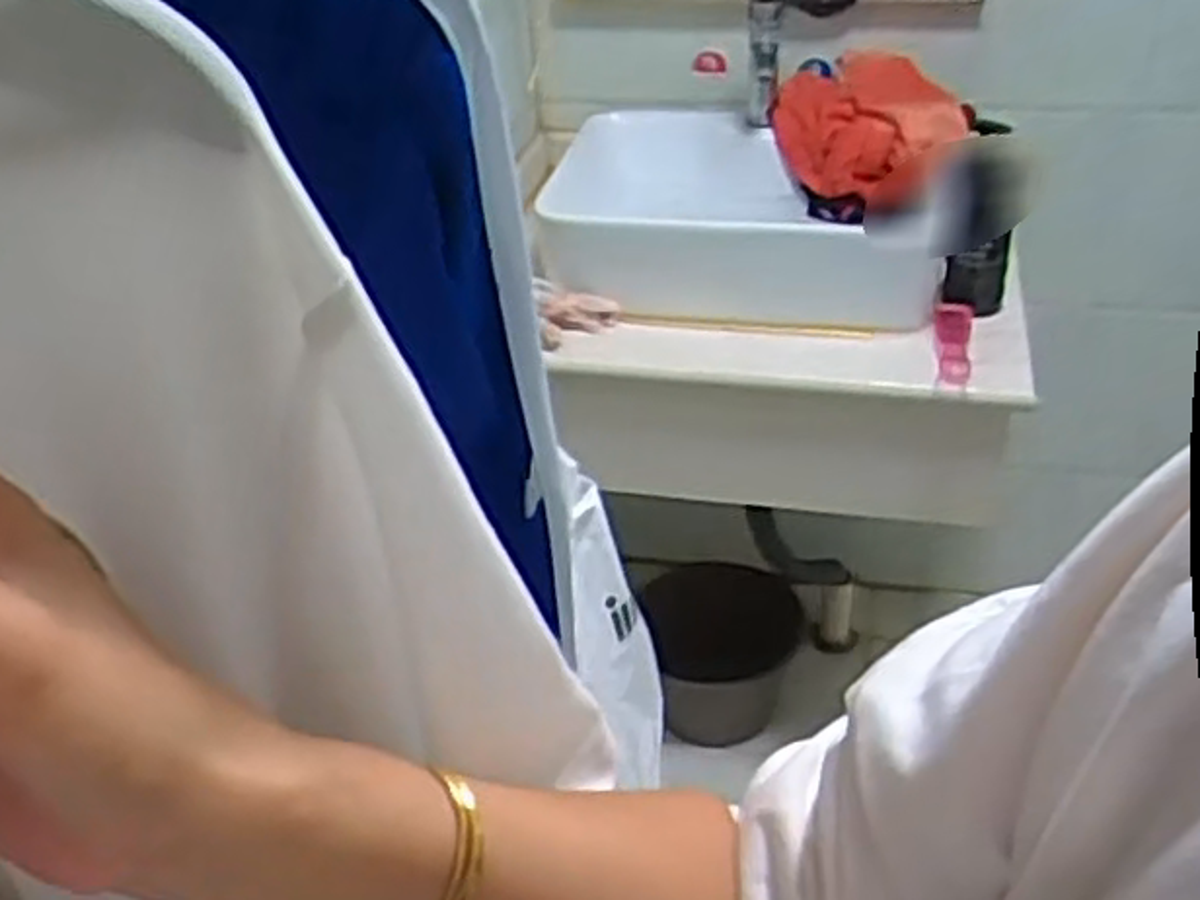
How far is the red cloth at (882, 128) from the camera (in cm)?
171.3
